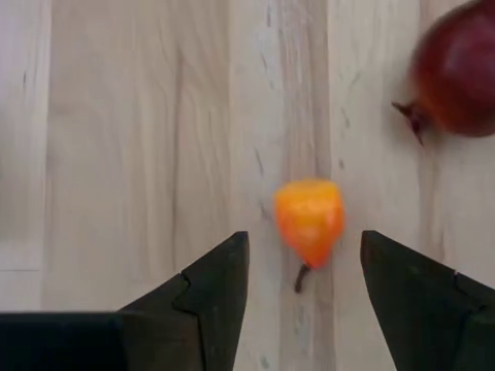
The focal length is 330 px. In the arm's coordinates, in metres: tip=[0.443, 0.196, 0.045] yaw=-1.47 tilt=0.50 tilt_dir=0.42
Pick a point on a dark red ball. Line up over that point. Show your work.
Dark red ball: at (482, 67)
Where the gripper would land: (307, 240)
Error right in the picture ≈ 0.056 m
Error up in the picture ≈ 0.056 m
Picture right, in the arm's axes = (cos(yaw), sin(yaw)) = (cos(-1.47), sin(-1.47)) = (0.101, -0.995)
Picture up, in the arm's axes = (-sin(yaw), cos(yaw)) = (0.995, 0.101)
Move = error right × picture right + error up × picture up = 0.056 × (0.101, -0.995) + 0.056 × (0.995, 0.101) = (0.061, -0.050) m
Goal = tip + move = (0.443, 0.196) + (0.061, -0.050) = (0.504, 0.146) m
Distance to move = √(0.061² + (-0.050)²) = 0.079 m
Lined up already (within 0.02 m)? 0.079 ≥ 0.02, so no
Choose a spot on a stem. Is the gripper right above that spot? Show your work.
Stem: at (301, 276)
Where the gripper would land: (307, 240)
Error right in the picture ≈ -0.005 m
Error up in the picture ≈ -0.017 m
Picture right, in the arm's axes = (cos(yaw), sin(yaw)) = (cos(-1.47), sin(-1.47)) = (0.101, -0.995)
Picture up, in the arm's axes = (-sin(yaw), cos(yaw)) = (0.995, 0.101)
Move = error right × picture right + error up × picture up = -0.005 × (0.101, -0.995) + (-0.017) × (0.995, 0.101) = (-0.017, 0.003) m
Goal = tip + move = (0.443, 0.196) + (-0.017, 0.003) = (0.426, 0.199) m
Distance to move = √((-0.017)² + 0.003²) = 0.017 m
Lined up (within 0.02 m)? 0.017 < 0.02, so yes
